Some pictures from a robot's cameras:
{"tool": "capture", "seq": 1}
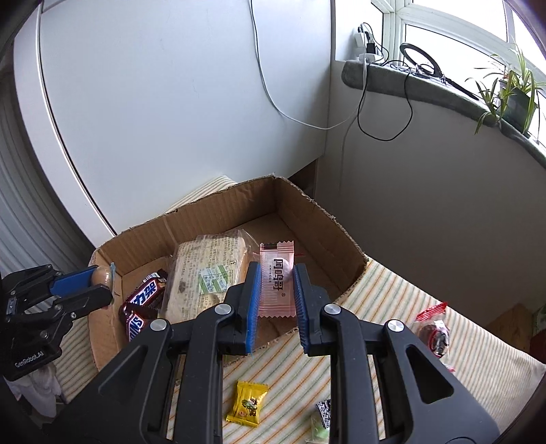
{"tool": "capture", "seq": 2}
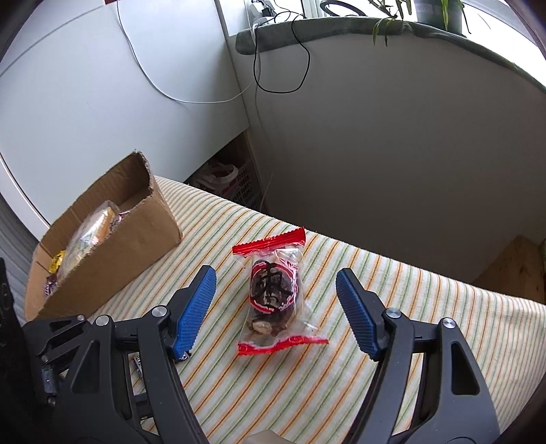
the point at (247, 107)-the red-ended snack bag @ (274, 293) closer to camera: red-ended snack bag @ (274, 293)
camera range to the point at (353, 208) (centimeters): 63
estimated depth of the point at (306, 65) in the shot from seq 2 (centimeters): 40
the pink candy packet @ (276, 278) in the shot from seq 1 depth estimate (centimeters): 12
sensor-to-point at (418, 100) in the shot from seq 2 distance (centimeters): 31
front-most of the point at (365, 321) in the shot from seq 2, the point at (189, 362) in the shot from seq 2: point at (365, 321) in the shot from seq 2
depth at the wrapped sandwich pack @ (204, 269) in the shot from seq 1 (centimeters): 19
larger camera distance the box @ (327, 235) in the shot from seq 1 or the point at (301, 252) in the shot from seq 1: point at (301, 252) in the shot from seq 1
